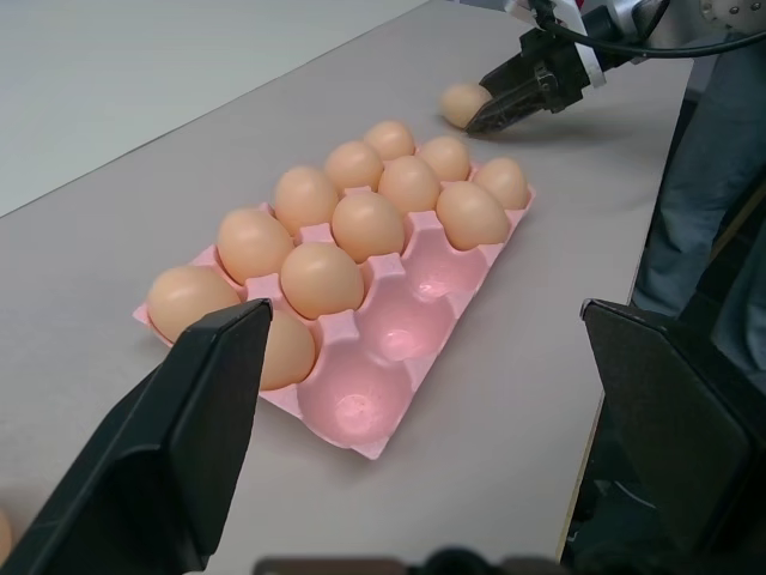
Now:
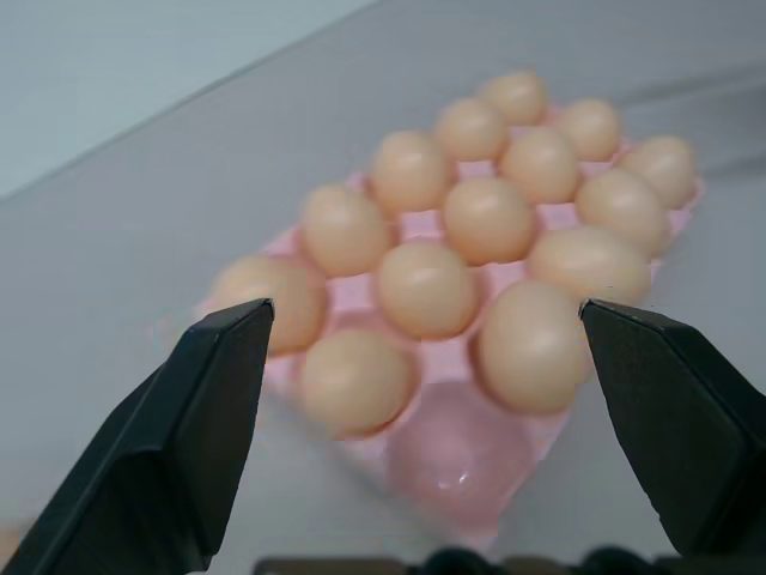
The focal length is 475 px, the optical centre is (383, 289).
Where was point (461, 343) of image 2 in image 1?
[351, 312]
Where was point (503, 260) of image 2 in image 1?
[381, 253]
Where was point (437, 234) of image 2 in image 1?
[328, 240]
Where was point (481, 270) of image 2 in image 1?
[365, 263]
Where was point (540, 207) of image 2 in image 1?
[410, 214]
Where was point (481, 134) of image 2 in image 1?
[361, 166]
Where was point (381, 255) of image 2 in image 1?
[285, 258]
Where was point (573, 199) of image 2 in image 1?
[435, 207]
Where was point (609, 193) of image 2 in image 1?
[458, 199]
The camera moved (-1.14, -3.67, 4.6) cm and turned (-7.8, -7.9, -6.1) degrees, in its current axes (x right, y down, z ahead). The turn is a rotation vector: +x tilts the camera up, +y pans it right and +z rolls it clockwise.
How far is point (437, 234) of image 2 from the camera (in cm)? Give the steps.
In image 1: (328, 240)
Lens distortion: small
Without the rotation = (328, 240) rotated by (7.8, 7.9, 6.1) degrees = (402, 172)
Disparity in y = 172 − 234 = -62 px
Pixels from centre = 172 − 289 = -117 px
Depth = (focal length × move down − pixels from centre × move ahead) ÷ disparity = (475 × (-3.67) − (-117) × 4.6) ÷ (-62) = (-1743.25 − (-538.2)) ÷ (-62) = -1205.05 ÷ (-62) = 19.4 cm
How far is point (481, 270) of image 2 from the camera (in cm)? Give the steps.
In image 1: (365, 263)
Lens distortion: small
Without the rotation = (365, 263) rotated by (7.8, 7.9, 6.1) degrees = (437, 199)
Disparity in y = 199 − 270 = -71 px
Pixels from centre = 199 − 289 = -90 px
Depth = (focal length × move down − pixels from centre × move ahead) ÷ disparity = (475 × (-3.67) − (-90) × 4.6) ÷ (-71) = (-1743.25 − (-414)) ÷ (-71) = -1329.25 ÷ (-71) = 18.7 cm
